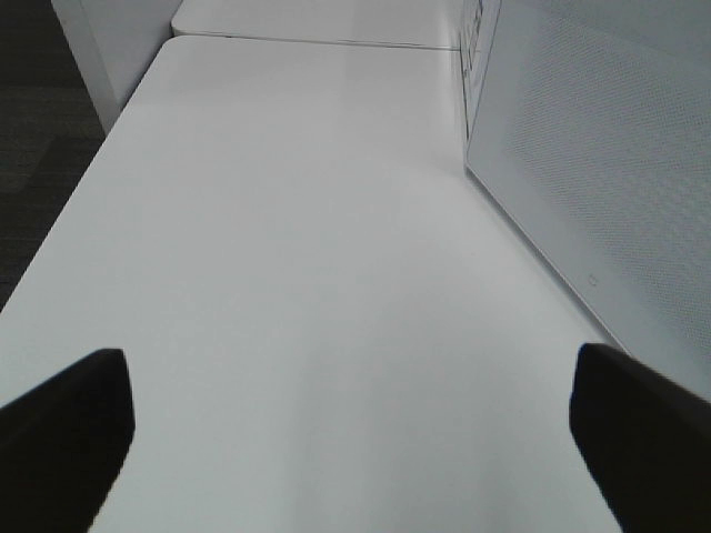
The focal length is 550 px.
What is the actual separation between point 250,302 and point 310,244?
0.073 m

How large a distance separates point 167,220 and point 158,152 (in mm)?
94

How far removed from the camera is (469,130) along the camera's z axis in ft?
1.748

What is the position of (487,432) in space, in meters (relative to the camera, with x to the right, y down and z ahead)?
(0.087, 0.123, 0.357)

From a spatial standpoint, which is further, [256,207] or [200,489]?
[256,207]

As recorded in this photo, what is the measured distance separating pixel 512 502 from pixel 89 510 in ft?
0.946

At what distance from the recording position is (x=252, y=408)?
36.7 cm

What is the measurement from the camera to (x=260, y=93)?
23.66 inches

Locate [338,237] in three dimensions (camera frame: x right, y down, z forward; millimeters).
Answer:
(-13, -4, 467)

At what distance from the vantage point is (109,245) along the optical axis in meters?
0.460

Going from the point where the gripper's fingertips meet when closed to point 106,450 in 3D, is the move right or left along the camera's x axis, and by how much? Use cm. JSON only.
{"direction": "left", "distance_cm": 4.8}

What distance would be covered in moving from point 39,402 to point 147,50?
0.628 metres

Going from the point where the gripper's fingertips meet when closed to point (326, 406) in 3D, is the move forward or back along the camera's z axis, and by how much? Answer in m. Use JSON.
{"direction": "forward", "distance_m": 0.246}

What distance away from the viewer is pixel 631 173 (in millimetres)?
331

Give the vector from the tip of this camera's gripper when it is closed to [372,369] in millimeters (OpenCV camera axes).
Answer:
(14, 58, 265)

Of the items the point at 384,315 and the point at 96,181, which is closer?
the point at 384,315

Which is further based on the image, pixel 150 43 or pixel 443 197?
pixel 150 43

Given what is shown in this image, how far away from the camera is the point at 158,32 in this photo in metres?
0.659

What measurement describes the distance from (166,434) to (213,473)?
4.2 cm

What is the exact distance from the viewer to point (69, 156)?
4.788 ft

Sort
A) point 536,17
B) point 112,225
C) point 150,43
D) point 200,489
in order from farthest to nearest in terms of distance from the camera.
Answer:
point 150,43, point 112,225, point 536,17, point 200,489

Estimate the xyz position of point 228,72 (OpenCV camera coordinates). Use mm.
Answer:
(-142, -193, 627)

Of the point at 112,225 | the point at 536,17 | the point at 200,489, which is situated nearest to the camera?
the point at 200,489

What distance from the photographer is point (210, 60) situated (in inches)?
25.34

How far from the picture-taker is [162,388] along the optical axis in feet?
1.233

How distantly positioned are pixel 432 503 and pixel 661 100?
26.2cm

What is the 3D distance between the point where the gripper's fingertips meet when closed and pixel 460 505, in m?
0.250
